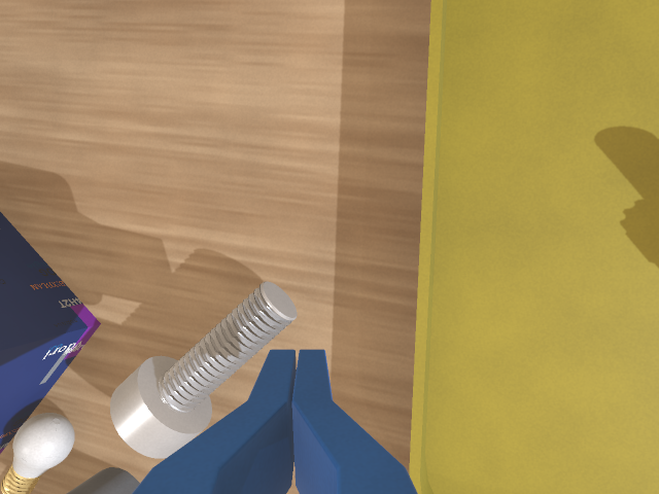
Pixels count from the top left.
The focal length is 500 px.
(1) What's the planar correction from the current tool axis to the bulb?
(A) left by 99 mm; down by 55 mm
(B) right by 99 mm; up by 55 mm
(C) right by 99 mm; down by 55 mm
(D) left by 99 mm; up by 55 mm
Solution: (A)
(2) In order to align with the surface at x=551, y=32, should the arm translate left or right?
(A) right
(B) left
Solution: (A)
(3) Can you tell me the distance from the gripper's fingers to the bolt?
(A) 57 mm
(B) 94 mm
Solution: (A)
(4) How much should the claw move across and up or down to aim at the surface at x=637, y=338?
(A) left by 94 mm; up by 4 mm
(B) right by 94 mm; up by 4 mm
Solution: (B)
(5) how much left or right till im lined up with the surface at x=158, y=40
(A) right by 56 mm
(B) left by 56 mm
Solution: (B)
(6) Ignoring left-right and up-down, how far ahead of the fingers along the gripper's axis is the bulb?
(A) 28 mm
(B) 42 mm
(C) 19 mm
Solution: (B)
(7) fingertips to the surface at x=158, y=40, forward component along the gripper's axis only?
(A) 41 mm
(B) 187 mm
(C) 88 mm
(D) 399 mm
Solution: (C)
